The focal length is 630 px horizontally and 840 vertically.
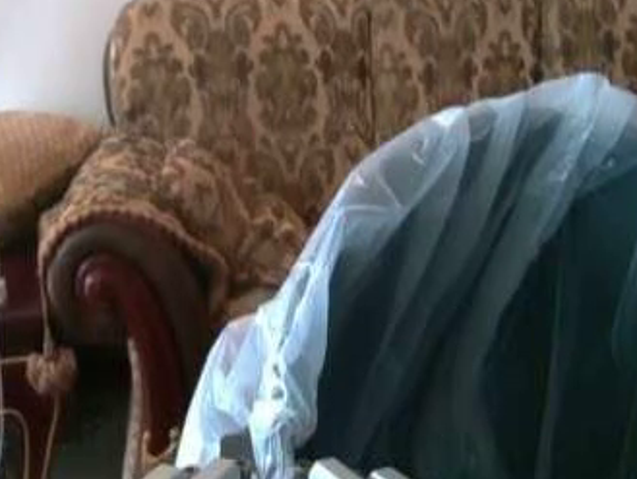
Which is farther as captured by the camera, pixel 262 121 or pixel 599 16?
pixel 599 16

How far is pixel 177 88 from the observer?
5.604ft

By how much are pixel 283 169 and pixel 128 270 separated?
26.61 inches

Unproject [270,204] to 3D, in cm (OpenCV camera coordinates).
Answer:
(-12.2, -6.4, 152.0)

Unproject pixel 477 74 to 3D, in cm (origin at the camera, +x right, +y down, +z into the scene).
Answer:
(45.3, -36.2, 191.9)

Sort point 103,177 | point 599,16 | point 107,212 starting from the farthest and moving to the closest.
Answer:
point 599,16 → point 103,177 → point 107,212

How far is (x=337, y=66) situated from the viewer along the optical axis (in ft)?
5.97

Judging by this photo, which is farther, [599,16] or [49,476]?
[599,16]

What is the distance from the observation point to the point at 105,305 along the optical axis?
3.918 ft

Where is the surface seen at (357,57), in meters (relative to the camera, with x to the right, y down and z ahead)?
(0.103, -0.395, 1.847)

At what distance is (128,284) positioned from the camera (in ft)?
3.92

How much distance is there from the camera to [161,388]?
1.26 metres

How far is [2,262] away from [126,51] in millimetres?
569

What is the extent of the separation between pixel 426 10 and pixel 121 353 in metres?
1.16

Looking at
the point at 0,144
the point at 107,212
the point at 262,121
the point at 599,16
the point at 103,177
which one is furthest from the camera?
the point at 599,16

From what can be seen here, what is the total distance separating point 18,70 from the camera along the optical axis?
1890 mm

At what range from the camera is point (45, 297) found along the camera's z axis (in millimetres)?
1181

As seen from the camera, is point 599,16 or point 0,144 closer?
point 0,144

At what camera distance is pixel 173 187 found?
1339mm

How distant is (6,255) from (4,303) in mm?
195

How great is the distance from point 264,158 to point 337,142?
216mm

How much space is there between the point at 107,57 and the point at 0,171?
0.45m

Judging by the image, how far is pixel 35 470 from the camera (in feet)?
4.39
